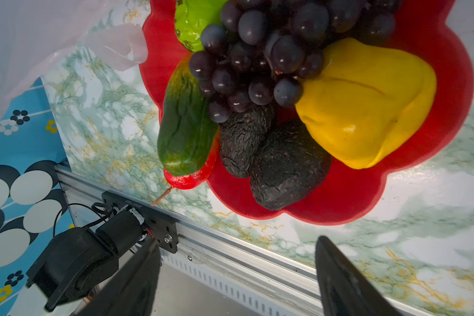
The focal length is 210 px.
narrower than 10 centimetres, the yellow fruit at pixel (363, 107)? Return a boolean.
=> True
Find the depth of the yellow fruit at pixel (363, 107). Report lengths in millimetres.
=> 110 millimetres
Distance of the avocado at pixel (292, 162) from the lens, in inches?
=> 6.4 inches
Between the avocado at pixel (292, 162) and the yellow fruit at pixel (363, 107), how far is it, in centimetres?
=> 6.6 centimetres
